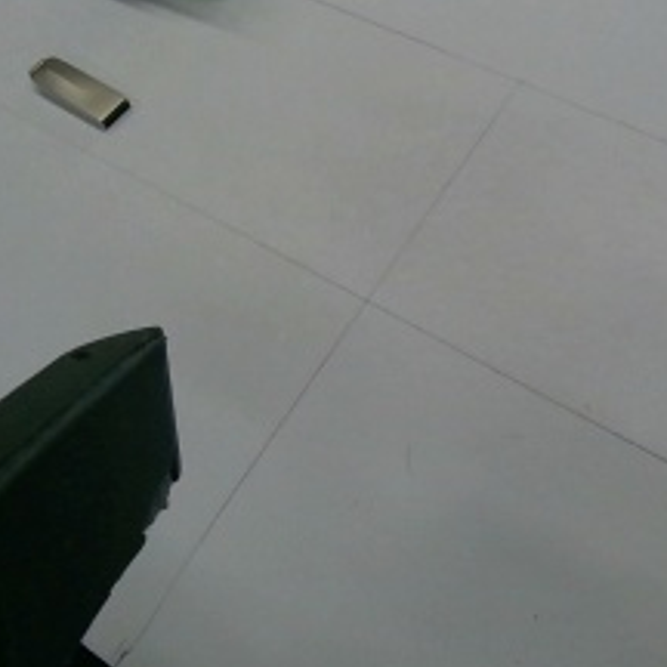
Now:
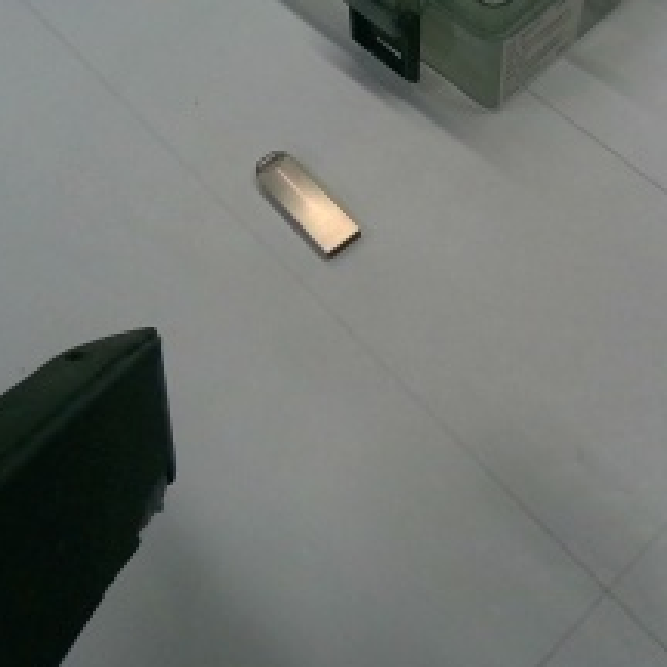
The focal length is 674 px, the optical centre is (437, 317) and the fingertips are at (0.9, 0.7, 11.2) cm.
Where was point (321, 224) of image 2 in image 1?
[91, 103]
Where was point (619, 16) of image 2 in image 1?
out of view
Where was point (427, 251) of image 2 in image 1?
[188, 104]
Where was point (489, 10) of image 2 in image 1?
out of view
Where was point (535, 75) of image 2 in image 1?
out of view
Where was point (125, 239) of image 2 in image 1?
out of view
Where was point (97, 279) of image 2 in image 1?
out of view
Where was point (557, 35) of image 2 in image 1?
out of view
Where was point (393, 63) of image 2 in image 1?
out of view
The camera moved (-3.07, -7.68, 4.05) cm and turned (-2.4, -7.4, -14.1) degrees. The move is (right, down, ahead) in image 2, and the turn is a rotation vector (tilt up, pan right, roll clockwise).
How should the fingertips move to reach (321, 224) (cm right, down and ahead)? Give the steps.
In image 1: (91, 103)
Lens distortion: small
Corrected for the turn = (91, 103) rotated by (2.4, 7.4, 14.1) degrees = (252, 18)
Disparity in y = 18 - 224 = -206 px
Pixels from centre = 18 - 317 = -299 px
Depth = (focal length * move down - pixels from centre * move ahead) / disparity = (674 * (-7.68) - (-299) * 4.05) / (-206) = (-5176.32 - (-1210.95)) / (-206) = -3965.37 / (-206) = 19.2 cm
Right of the camera = (x - centre x) * depth / focal length = (321 - 437) * 19.2 / 674 = -3.3 cm
Down from the camera = (y - centre y) * depth / focal length = (224 - 317) * 19.2 / 674 = -2.6 cm
Offset = (right, down, depth) - fingertips = (-3.3, -2.6, 19.2) - (0.9, 0.7, 11.2) = (-4.2, -3.3, 8.0) cm
Is that point where the fingertips would close? no
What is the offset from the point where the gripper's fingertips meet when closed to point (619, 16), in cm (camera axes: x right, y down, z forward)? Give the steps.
In image 1: out of view, so can't triangulate
Depth: about 21.7 cm
Right of the camera = (x - centre x) * depth / focal length = (619 - 437) * 21.7 / 674 = 5.9 cm
Down from the camera = (y - centre y) * depth / focal length = (16 - 317) * 21.7 / 674 = -9.7 cm
Offset = (right, down, depth) - fingertips = (5.9, -9.7, 21.7) - (0.9, 0.7, 11.2) = (5.0, -10.4, 10.5) cm
Is that point where the fingertips would close? no
